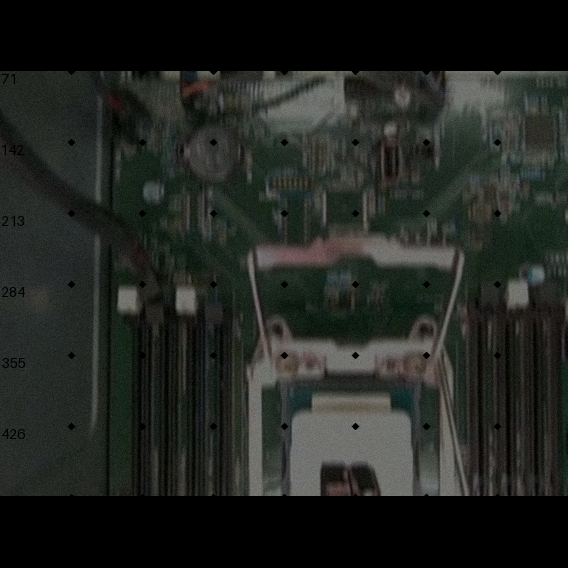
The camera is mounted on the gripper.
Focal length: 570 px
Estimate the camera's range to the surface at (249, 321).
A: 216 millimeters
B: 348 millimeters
A
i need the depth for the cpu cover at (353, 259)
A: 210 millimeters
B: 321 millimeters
A
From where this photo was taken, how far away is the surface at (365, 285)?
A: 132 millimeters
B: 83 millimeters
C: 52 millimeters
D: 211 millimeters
D
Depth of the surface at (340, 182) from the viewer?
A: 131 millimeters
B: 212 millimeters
B
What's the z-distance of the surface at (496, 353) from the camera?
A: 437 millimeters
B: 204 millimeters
B
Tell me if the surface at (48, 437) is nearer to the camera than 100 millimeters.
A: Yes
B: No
B
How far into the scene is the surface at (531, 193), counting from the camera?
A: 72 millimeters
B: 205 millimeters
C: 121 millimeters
B
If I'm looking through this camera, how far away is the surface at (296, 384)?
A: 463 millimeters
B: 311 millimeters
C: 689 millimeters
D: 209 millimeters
D
